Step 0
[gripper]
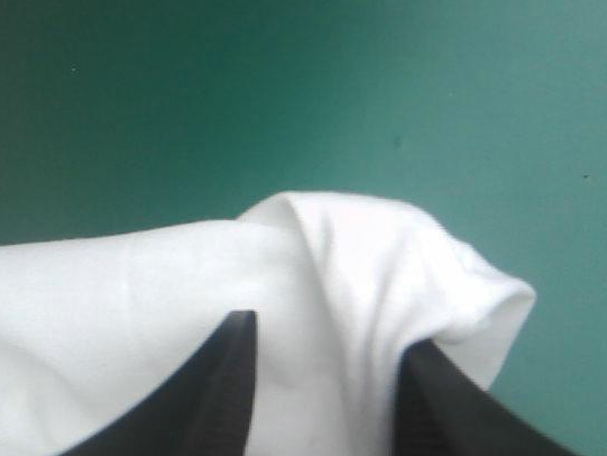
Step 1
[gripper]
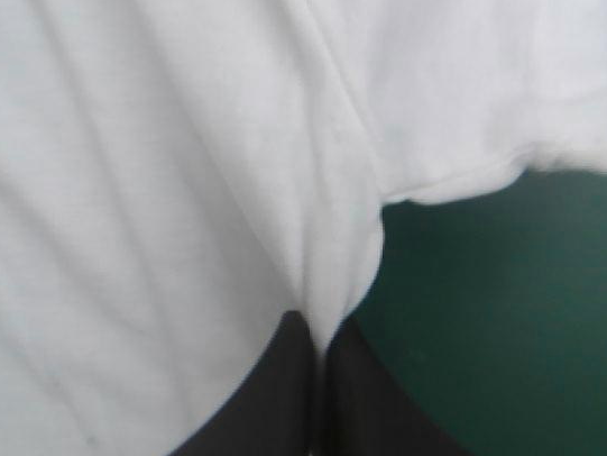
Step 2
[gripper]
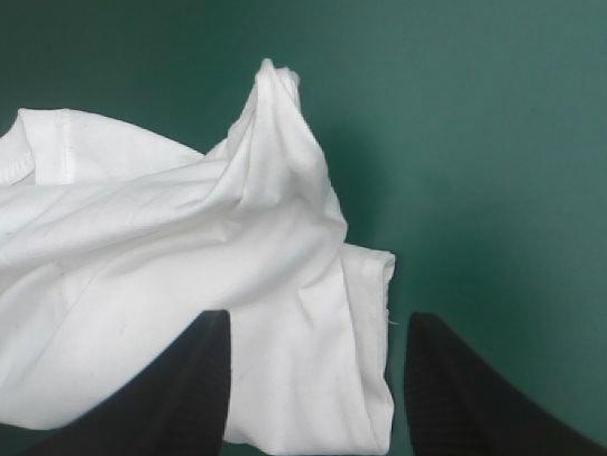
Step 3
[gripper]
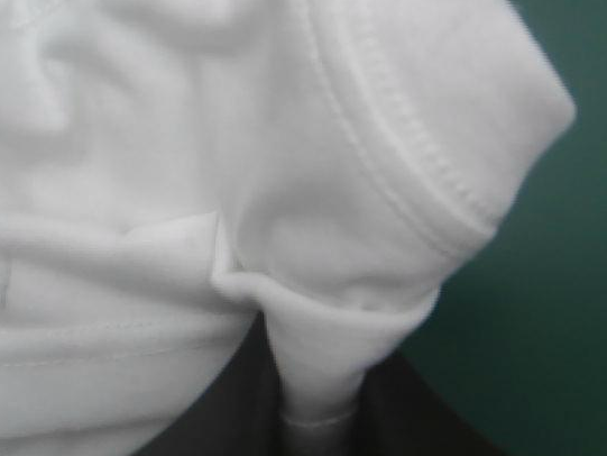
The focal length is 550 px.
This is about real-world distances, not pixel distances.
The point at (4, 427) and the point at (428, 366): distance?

113 mm

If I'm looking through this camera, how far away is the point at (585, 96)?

Maybe 157 mm.

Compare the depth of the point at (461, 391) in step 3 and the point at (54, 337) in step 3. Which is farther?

The point at (461, 391) in step 3 is more distant.

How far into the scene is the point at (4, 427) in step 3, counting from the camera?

About 134 mm.

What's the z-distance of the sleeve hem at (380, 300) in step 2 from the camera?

Roughly 243 mm from the viewpoint.

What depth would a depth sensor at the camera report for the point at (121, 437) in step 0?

It's 74 mm away.

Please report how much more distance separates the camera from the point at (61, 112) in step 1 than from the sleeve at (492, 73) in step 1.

The point at (61, 112) in step 1 is 28 mm farther back.

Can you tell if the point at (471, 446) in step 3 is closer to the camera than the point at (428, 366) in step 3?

Yes.

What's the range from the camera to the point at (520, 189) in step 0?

209 mm or so.

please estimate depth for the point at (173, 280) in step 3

Maybe 127 mm.

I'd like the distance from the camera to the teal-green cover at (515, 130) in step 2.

Roughly 235 mm.

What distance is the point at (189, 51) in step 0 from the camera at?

The camera is 249 mm from the point at (189, 51) in step 0.

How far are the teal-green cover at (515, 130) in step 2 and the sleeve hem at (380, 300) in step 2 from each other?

Approximately 93 mm.

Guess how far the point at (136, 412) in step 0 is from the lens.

Roughly 81 mm.

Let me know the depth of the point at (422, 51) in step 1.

Around 152 mm.

